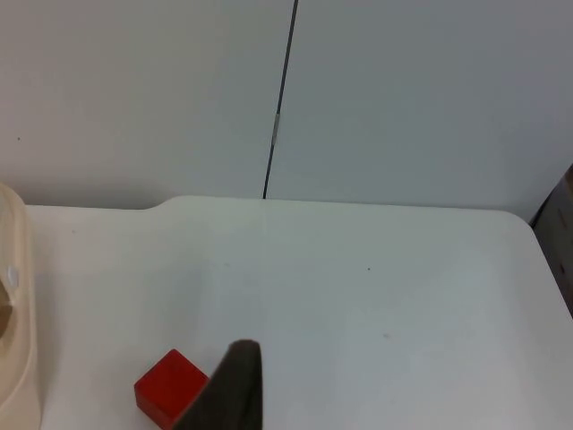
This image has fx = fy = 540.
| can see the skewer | No |
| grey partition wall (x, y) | (403, 99) |
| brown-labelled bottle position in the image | Not visible |
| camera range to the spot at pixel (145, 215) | 685 mm |
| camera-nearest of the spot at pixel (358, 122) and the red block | The red block |
